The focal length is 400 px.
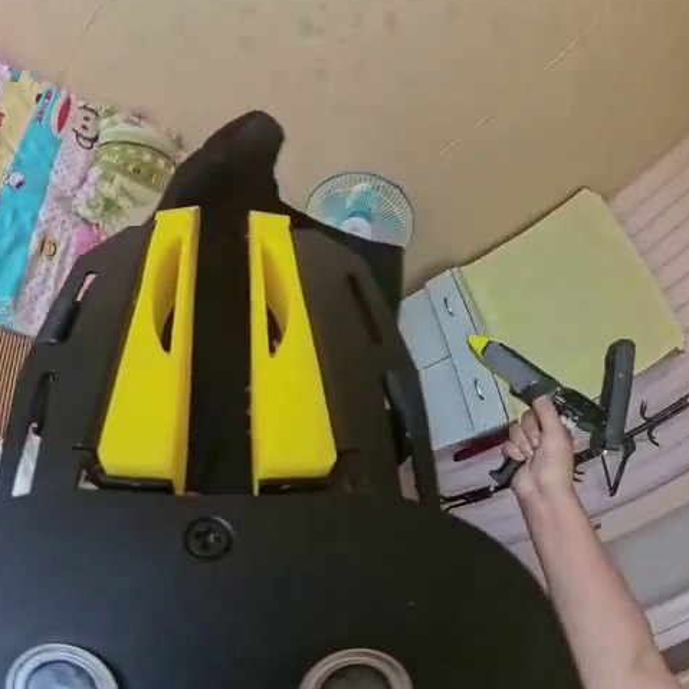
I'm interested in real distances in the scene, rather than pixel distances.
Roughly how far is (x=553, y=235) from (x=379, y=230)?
4.235 ft

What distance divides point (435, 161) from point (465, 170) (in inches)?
6.90

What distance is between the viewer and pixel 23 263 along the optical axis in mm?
600

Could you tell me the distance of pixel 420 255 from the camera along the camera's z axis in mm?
2077

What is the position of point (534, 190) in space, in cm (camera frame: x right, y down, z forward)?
(97.4, -67.6, 184.1)

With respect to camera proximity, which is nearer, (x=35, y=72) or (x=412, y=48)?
(x=35, y=72)

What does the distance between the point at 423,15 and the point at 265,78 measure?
1.662 feet

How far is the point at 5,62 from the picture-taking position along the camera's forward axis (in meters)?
0.597

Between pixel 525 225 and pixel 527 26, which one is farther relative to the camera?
pixel 525 225

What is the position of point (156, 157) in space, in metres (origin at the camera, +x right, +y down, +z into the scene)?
(-0.490, -0.483, 0.901)

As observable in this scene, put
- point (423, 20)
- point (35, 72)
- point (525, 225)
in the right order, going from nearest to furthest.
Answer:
1. point (35, 72)
2. point (423, 20)
3. point (525, 225)

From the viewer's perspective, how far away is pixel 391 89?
111.2cm

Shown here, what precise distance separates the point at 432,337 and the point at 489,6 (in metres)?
1.571

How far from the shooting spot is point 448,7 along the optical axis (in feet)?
2.925

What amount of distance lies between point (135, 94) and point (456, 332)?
1.821 meters

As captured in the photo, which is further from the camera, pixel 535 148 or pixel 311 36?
pixel 535 148

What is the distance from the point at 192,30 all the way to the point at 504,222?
176.3 centimetres

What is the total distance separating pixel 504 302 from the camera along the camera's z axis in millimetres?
2125

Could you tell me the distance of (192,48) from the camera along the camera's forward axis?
785 millimetres

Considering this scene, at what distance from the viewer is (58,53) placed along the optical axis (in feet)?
2.127

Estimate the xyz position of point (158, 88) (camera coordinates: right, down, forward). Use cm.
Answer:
(-48.7, -68.7, 85.9)

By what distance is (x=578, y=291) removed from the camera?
1930 mm

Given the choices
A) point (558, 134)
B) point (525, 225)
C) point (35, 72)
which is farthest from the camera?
point (525, 225)
